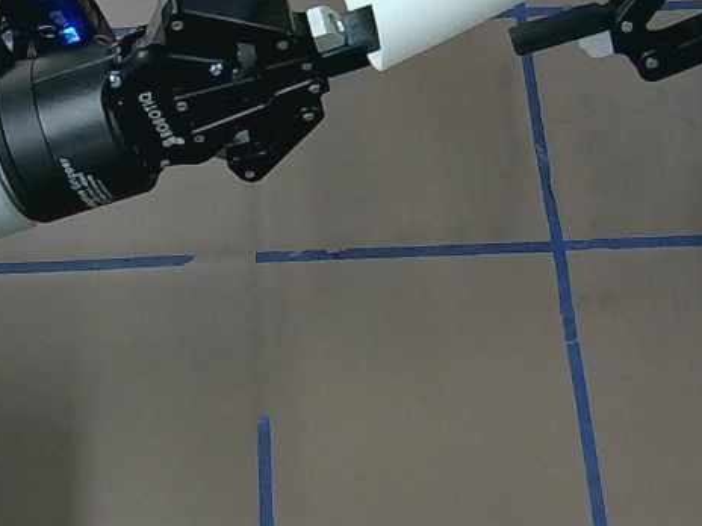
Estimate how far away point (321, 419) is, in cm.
82.7
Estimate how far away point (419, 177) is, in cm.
90.6
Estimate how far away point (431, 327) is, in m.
0.849
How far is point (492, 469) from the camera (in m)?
0.802
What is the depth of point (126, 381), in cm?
84.3
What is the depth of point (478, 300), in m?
0.862
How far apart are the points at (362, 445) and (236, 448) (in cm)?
9.7
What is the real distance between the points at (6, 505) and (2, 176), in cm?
41.3
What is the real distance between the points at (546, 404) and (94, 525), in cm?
36.0
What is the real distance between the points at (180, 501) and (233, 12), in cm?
46.3
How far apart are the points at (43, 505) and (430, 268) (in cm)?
36.2
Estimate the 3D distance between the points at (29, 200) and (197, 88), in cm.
9.3
